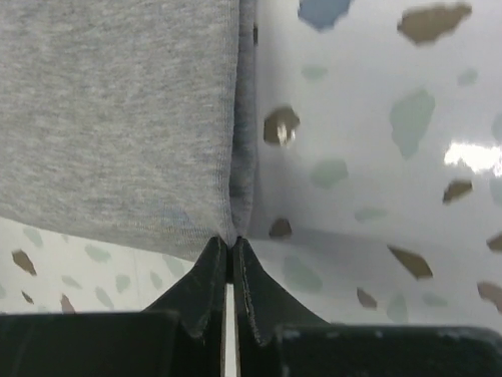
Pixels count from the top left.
how far is the grey cloth at (73, 108) in front of gripper along the direction its pointing
[A] 0.034 m
[B] 0.056 m
[C] 0.092 m
[D] 0.021 m
B
In the left-right direction, how far is the grey cloth at (73, 108) from the fingers?
[A] left by 0.068 m
[B] right by 0.068 m
A
